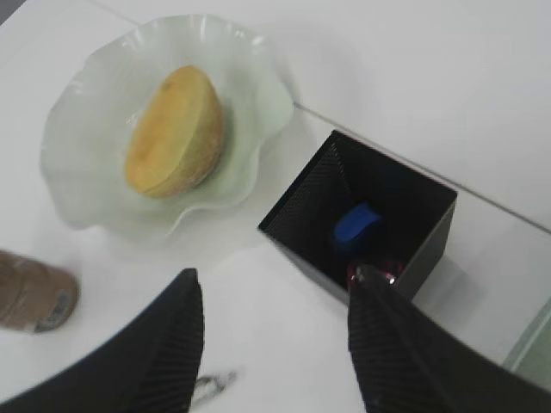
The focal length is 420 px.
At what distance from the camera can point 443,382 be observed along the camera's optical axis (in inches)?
2.61

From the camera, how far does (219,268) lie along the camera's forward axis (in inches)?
13.10

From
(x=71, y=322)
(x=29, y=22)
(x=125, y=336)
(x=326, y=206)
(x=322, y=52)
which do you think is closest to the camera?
(x=125, y=336)

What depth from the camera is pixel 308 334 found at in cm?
29.4

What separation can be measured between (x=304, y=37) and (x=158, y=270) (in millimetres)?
258

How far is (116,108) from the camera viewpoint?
16.23 inches

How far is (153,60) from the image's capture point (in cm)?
40.7

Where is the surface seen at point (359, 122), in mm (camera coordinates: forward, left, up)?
(357, -70, 57)

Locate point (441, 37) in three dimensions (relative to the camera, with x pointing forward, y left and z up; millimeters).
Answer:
(370, -143, 133)

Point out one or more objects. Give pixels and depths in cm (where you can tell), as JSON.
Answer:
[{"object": "black mesh pen holder", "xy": [366, 218]}, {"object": "pale green plate", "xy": [94, 186], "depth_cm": 36.9}, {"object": "white desk", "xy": [447, 94], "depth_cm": 34.5}, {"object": "brown coffee", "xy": [34, 296], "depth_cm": 31.4}, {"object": "golden-brown bread", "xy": [176, 132], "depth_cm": 32.5}]

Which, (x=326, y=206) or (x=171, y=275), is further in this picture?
(x=171, y=275)

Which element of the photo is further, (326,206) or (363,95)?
(363,95)

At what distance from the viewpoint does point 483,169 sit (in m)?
0.308

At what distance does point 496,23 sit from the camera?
36.0 centimetres

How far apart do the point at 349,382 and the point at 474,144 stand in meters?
0.194

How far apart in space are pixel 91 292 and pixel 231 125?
18.9cm

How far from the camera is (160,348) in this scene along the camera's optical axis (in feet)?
0.263

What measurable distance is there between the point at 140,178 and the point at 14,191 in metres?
0.202
